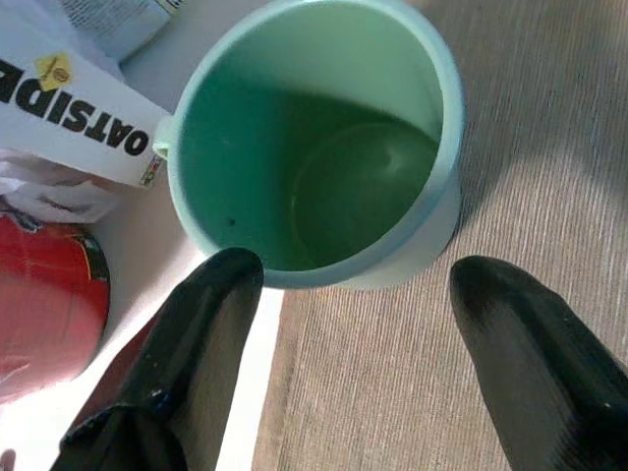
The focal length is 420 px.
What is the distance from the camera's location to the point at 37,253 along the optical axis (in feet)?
0.627

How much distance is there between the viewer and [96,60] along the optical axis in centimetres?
21.0

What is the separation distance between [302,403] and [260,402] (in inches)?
0.85

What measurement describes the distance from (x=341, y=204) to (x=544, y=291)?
110mm

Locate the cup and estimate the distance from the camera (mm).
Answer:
(327, 144), 180 mm

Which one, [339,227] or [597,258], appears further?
[339,227]

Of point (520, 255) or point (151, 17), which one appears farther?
point (151, 17)

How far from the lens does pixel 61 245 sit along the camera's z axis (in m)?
0.206

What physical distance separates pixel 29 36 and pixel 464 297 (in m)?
0.162

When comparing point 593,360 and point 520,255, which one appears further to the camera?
point 520,255

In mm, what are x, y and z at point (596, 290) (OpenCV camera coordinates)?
(99, 19, 140)

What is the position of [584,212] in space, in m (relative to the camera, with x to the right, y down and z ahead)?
(0.098, -0.008, 0.146)

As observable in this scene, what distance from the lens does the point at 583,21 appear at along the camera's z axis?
157 millimetres

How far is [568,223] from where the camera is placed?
5.78 inches

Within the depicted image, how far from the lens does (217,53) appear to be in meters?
0.121

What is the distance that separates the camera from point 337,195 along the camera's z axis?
18.0cm

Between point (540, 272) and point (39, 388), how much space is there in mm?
237

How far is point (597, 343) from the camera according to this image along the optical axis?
64mm
